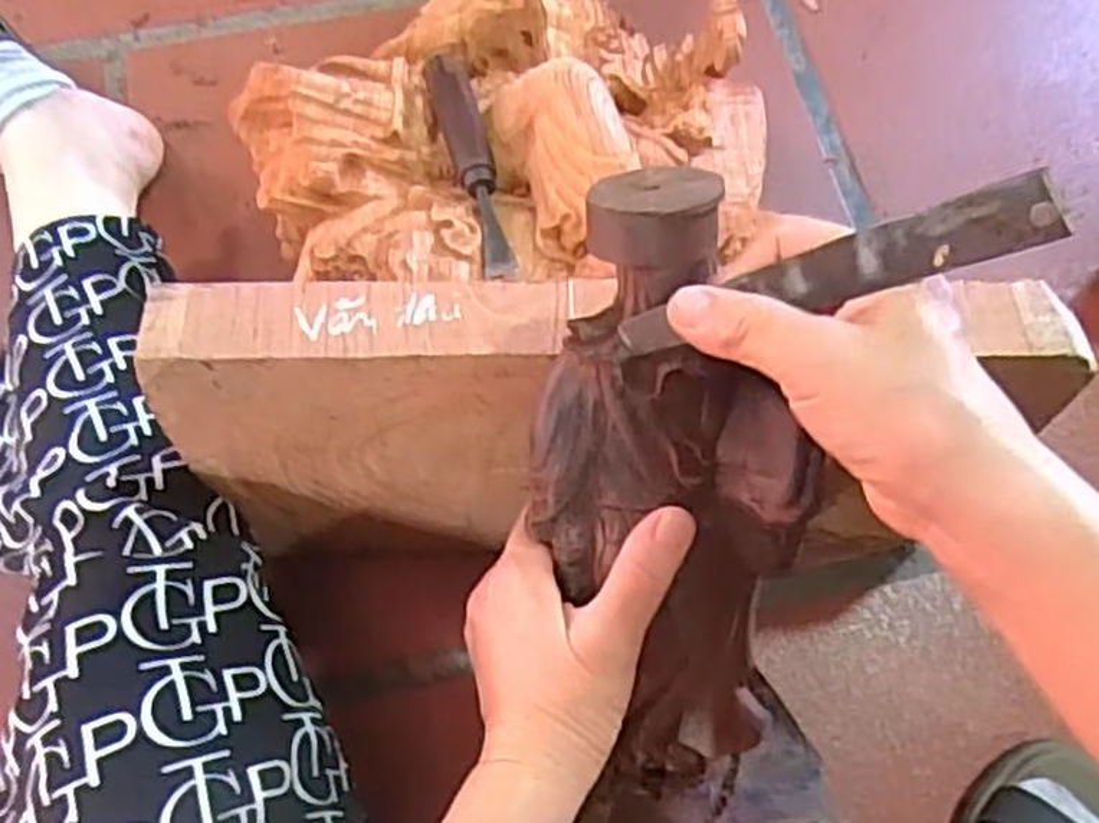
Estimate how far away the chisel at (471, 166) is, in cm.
53.3
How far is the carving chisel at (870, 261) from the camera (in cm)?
31.0
